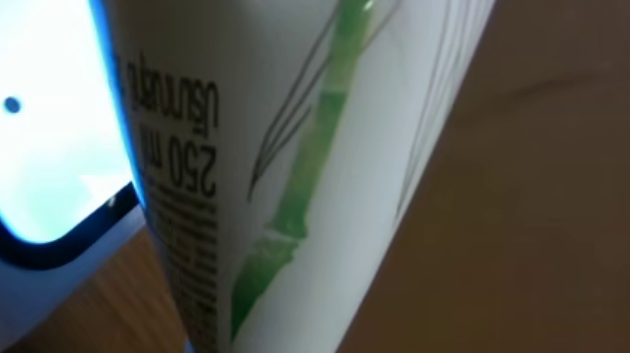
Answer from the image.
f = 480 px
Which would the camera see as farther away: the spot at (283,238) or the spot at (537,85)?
The spot at (537,85), it's more distant.

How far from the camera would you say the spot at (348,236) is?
Roughly 6.6 centimeters from the viewpoint.

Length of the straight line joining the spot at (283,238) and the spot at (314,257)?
I'd say 0.5 centimeters.

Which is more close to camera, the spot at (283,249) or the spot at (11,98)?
Looks like the spot at (283,249).

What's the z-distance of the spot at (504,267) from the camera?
25.7 centimeters or so.

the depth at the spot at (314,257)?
6.4 centimeters or so.

